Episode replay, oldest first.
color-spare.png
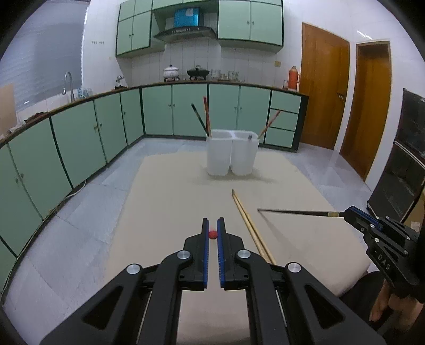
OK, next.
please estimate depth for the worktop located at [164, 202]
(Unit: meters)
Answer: 0.39
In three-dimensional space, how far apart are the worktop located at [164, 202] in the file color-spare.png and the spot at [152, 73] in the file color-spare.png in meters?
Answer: 2.65
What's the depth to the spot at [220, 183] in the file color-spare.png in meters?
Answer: 0.46
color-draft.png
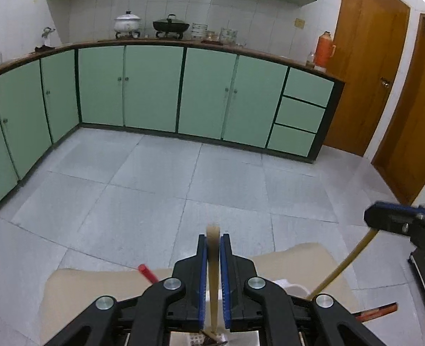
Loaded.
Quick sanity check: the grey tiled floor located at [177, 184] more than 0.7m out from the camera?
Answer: Yes.
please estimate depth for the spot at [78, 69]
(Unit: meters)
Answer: 1.45
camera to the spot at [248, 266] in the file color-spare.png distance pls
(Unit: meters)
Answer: 0.07
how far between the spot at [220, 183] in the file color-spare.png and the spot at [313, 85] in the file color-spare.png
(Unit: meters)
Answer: 2.45
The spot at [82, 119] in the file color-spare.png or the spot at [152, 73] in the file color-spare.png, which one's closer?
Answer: spot at [82, 119] in the file color-spare.png
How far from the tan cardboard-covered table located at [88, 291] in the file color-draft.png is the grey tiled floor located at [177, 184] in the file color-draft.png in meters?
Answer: 1.07
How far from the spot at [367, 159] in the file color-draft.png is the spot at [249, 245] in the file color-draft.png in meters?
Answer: 2.15
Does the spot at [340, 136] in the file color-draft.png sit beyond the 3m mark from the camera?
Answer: No.
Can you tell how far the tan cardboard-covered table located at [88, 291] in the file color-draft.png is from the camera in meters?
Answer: 0.28
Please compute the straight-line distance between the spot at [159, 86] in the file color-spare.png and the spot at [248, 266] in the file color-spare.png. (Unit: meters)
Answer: 2.22
